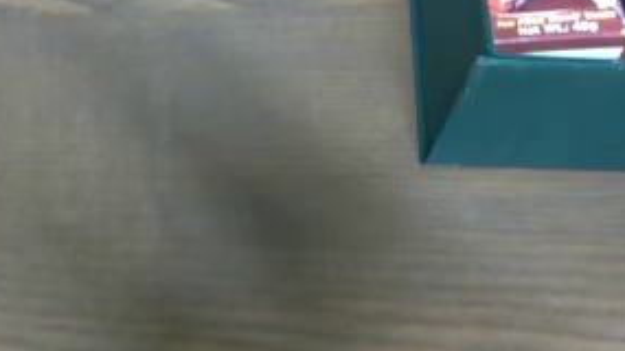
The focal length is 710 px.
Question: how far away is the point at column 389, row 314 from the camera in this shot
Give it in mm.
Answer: 300 millimeters.

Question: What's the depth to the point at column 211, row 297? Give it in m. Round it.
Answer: 0.29 meters.

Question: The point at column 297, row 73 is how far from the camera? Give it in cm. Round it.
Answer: 35 centimeters.

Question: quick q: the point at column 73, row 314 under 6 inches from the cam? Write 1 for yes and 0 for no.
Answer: 0

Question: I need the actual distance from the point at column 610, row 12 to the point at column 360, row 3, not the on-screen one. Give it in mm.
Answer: 114 millimeters.

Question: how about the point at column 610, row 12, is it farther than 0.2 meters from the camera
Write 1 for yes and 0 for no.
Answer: 1

